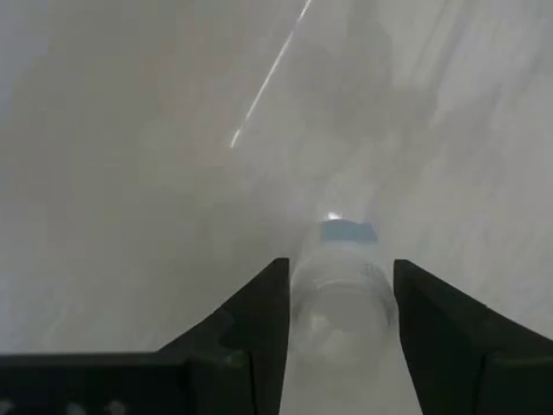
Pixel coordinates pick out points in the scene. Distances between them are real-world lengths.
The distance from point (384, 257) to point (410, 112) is 7.4 cm.
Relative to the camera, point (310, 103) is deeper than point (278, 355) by 9.7 cm.
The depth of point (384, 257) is 17.6 cm.
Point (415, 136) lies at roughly 18.1 cm from the camera.
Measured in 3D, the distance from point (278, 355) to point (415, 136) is 13.8 cm.
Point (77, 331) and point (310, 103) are 14.9 cm apart.
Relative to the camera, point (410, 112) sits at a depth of 18.2 cm.
